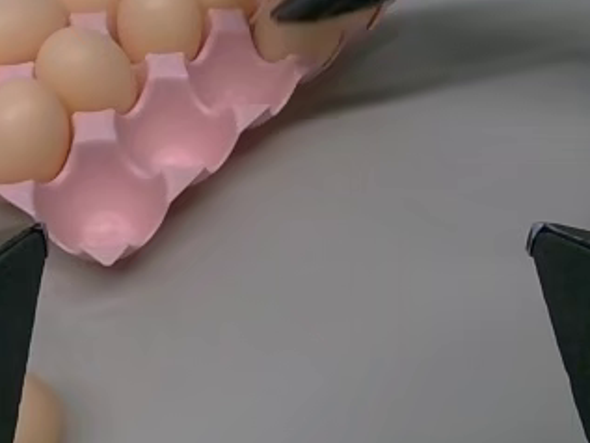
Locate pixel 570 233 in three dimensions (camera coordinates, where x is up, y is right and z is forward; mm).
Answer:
(-2, 36, 101)

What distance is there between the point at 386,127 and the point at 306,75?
44mm

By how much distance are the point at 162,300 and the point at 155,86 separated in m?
0.090

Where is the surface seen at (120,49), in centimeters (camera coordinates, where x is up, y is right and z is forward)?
(7.0, -7.2, 29.3)

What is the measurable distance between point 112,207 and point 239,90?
8.2 centimetres

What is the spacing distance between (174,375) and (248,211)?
8.0cm

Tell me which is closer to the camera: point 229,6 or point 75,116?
point 75,116

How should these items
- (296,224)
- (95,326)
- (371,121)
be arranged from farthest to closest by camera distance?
1. (371,121)
2. (296,224)
3. (95,326)

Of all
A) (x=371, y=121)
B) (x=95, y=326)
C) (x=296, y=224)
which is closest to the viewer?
(x=95, y=326)

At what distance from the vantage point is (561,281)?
0.101 m

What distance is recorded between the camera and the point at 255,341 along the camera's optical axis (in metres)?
0.253

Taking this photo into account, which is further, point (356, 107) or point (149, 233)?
point (356, 107)

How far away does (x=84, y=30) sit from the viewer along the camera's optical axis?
281mm

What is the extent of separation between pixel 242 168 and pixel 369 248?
0.064 metres

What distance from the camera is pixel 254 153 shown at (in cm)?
31.7

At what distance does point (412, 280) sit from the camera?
0.281 meters

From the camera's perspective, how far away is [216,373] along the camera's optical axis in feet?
0.796

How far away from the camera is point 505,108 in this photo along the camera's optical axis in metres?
0.355

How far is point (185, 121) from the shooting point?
29.5 centimetres

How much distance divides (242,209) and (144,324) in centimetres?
6.7

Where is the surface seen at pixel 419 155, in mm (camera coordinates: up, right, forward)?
(29, 54, 328)

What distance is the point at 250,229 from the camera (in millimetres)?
287
